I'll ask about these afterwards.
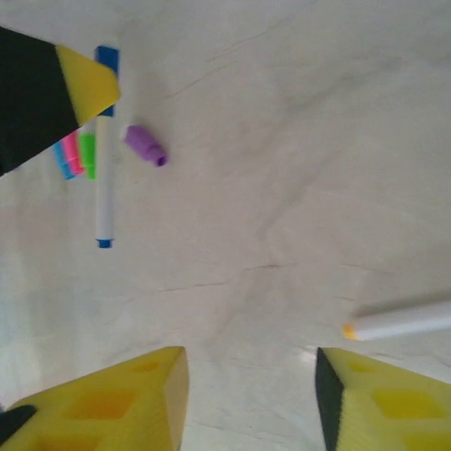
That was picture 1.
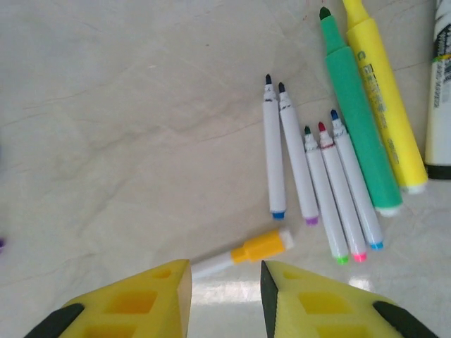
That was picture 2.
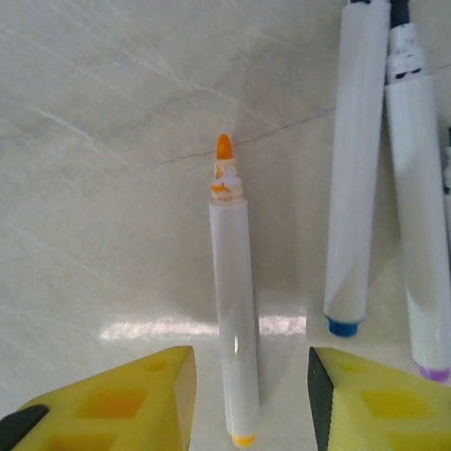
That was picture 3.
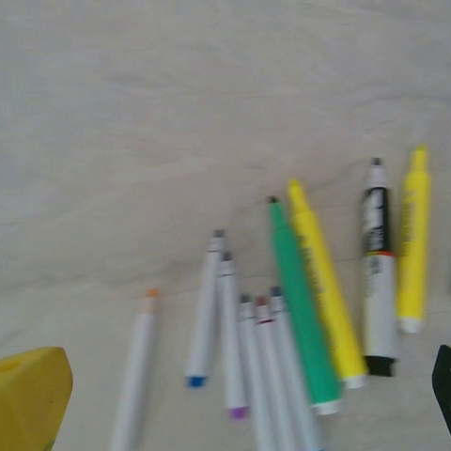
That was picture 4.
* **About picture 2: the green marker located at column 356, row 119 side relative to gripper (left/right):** Right.
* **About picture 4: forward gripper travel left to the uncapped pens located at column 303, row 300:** 93 millimetres.
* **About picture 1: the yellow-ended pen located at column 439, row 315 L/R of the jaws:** Right.
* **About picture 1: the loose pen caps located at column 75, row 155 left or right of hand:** Left.
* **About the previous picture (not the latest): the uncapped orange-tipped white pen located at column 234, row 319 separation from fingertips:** 14 millimetres.
